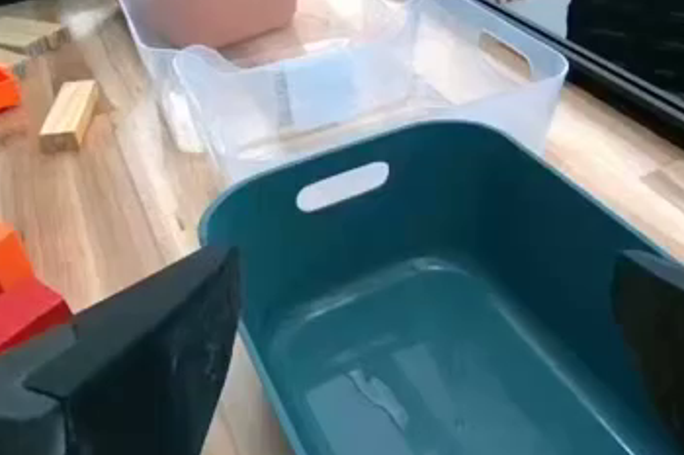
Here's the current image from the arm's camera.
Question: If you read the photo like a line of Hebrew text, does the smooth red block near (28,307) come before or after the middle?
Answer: after

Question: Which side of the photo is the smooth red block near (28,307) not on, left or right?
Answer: right

